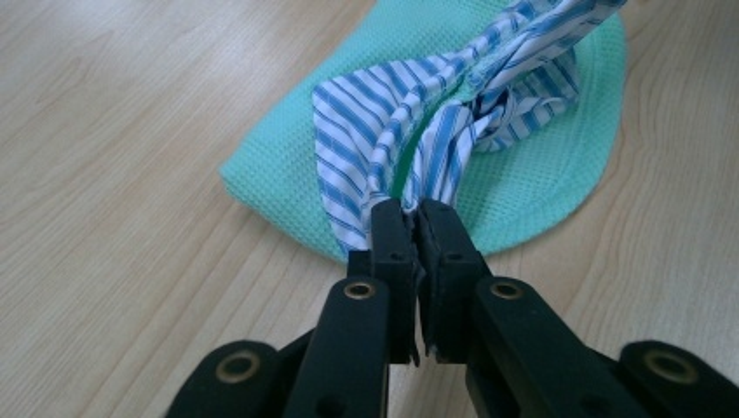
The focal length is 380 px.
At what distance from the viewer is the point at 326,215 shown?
13.2 cm

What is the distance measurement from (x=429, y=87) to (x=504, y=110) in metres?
0.030

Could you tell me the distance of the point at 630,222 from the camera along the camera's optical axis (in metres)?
0.141

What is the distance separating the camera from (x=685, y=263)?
5.19 inches

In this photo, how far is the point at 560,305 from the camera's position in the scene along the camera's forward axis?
0.431 feet

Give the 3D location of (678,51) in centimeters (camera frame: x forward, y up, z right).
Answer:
(17.1, 7.2, 14.1)

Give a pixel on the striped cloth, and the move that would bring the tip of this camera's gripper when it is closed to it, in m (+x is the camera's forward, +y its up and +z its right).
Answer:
(454, 105), offset (0.024, 0.045, 0.021)

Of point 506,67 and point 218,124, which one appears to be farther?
point 218,124

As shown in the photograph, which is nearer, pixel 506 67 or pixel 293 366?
pixel 293 366

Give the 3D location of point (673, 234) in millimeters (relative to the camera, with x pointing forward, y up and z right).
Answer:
(137, -9, 111)

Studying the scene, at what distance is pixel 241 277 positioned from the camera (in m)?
0.151

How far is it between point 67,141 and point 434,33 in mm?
196

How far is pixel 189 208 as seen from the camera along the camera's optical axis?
169 mm

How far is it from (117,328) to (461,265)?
14.4 centimetres

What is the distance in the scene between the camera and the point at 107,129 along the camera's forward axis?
0.646 ft

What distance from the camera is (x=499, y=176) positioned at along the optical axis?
14.9 centimetres

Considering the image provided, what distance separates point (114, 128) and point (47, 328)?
101mm
